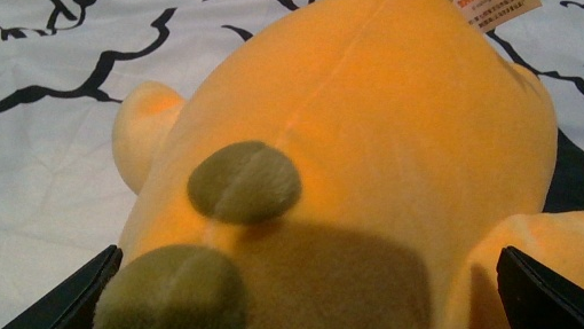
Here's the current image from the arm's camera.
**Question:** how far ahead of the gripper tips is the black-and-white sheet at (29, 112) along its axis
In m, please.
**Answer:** Around 0.197 metres.

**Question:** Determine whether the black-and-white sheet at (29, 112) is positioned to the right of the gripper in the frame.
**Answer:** No.

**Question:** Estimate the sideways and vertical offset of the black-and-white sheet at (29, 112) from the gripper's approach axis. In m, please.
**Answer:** Left by 0.167 metres, down by 0.051 metres.

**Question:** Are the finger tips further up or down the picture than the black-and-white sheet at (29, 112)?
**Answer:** Down.

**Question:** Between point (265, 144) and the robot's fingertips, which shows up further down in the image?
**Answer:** The robot's fingertips.

